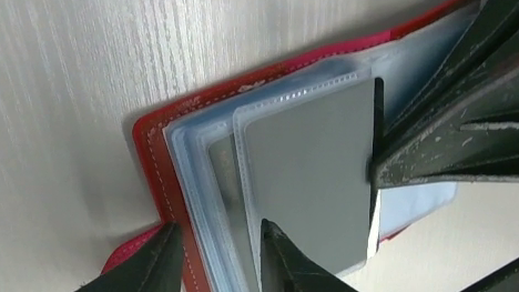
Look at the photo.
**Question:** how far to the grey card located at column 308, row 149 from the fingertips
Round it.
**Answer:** ~4 centimeters.

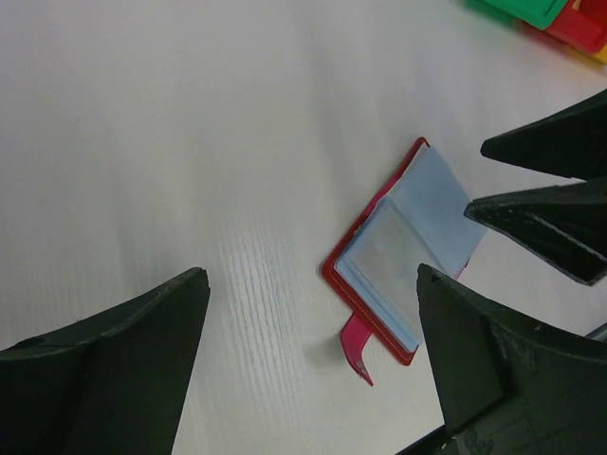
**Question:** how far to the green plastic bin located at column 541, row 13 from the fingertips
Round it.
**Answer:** ~43 centimeters.

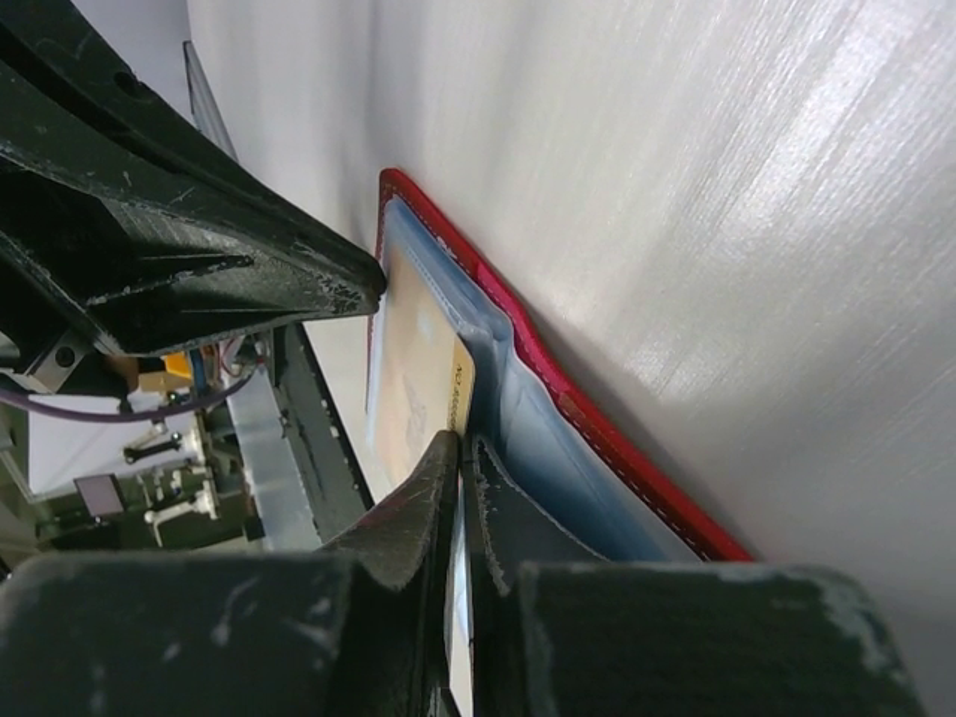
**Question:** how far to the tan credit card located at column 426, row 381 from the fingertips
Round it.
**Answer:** ~2 centimeters.

